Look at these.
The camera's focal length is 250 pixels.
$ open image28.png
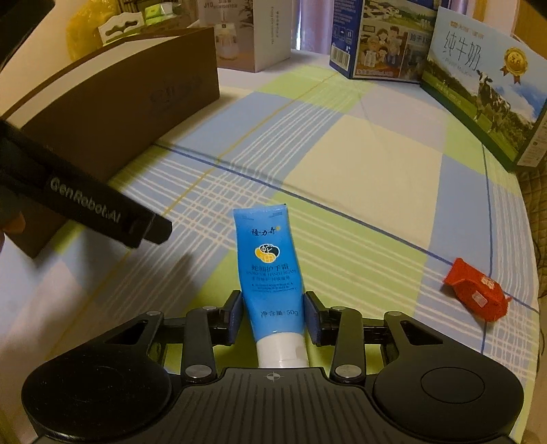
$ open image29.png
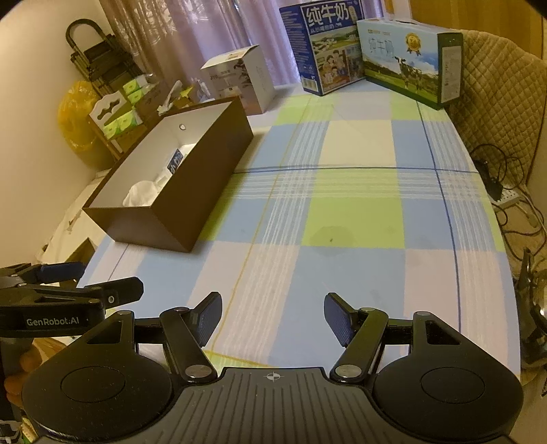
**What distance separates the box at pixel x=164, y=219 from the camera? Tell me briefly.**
Estimated at 35.3 cm.

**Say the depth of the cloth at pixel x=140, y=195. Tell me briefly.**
Roughly 50.3 cm.

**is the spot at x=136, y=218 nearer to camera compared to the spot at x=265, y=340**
no

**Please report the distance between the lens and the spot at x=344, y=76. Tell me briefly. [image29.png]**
That's 61.9 cm.

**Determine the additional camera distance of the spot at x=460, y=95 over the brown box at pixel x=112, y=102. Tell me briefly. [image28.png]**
About 11.2 cm.

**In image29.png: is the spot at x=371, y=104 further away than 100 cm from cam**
no

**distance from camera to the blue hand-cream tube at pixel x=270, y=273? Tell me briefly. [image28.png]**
15.2 cm.

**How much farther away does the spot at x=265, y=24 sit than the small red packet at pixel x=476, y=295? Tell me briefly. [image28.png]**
About 19.2 cm further away.

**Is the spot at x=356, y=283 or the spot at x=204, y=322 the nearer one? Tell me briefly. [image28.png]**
The spot at x=204, y=322, it seems.

